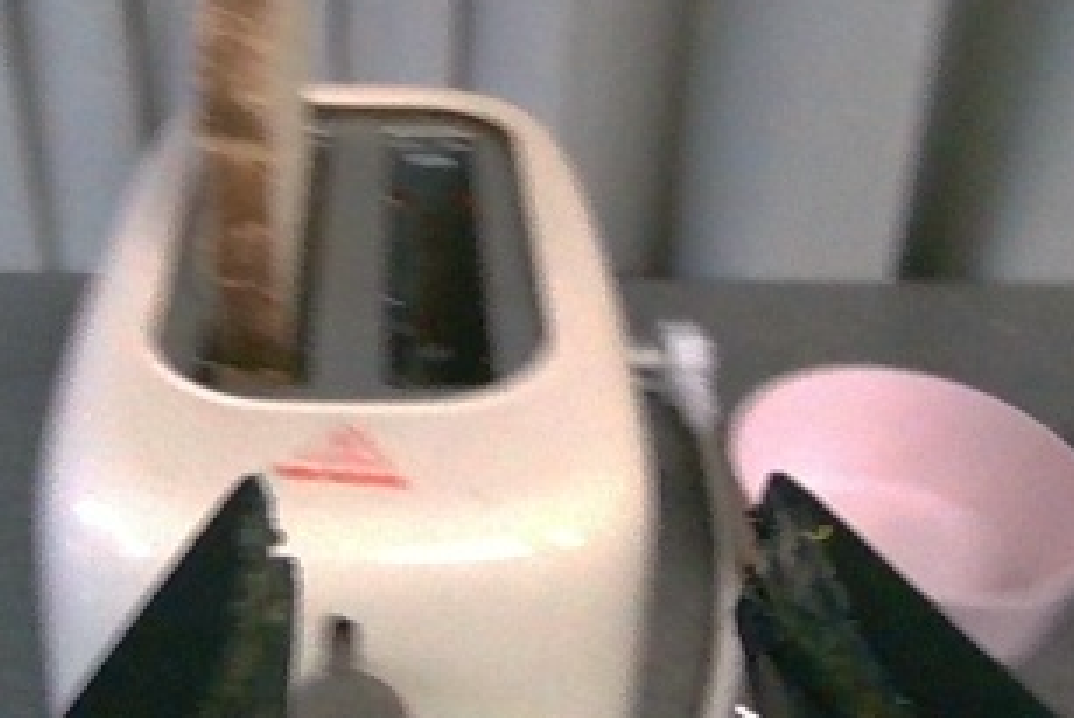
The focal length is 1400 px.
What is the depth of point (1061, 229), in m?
0.622
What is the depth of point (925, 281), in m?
0.670
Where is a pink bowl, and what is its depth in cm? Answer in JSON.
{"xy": [960, 488], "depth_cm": 48.2}
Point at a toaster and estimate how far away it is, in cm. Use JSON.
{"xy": [453, 453], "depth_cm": 26.6}
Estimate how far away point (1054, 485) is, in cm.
44.9
